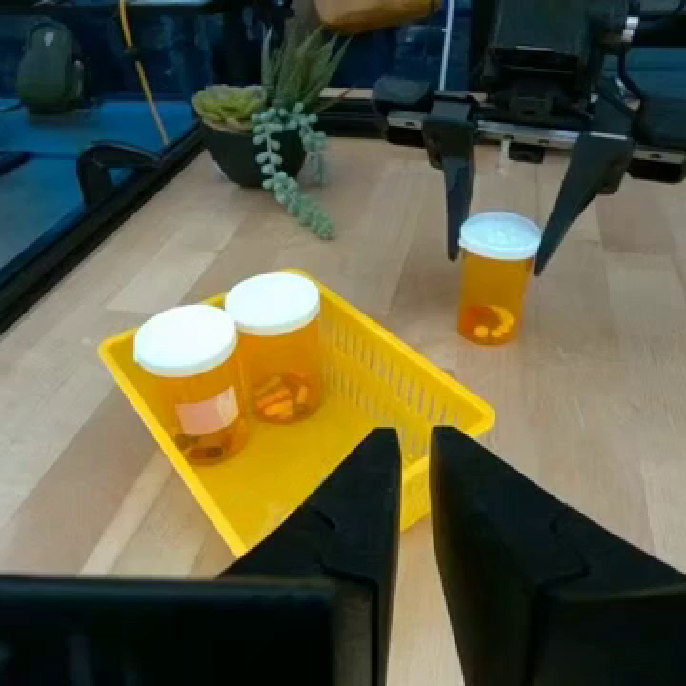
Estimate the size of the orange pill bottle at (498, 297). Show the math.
True size ≈ 7.6 cm
Endpoints: (497, 344), (500, 213)
Size in pixels = sqrt((500 - 497)^2 + (344 - 213)^2) = 131 px
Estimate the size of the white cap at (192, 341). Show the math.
True size ≈ 4.5 cm
Endpoints: (134, 341), (235, 341)
Size in pixels = 235 - 134 = 101 px
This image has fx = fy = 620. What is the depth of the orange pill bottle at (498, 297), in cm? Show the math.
Depth = focal length * true size / size in pixels = 620 * 7.6 / 131 = 36.0 cm
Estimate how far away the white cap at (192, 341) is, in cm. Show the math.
Depth = focal length * true size / size in pixels = 620 * 4.5 / 101 = 27.6 cm
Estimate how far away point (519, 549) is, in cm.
6.4
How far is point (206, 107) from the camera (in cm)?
51.9
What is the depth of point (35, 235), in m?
2.386
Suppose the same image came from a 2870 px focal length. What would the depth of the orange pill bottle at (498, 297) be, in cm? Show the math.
Depth = focal length * true size / size in pixels = 2870 * 7.6 / 131 = 166.5 cm
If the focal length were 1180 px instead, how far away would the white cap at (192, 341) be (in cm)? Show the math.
Depth = focal length * true size / size in pixels = 1180 * 4.5 / 101 = 52.6 cm
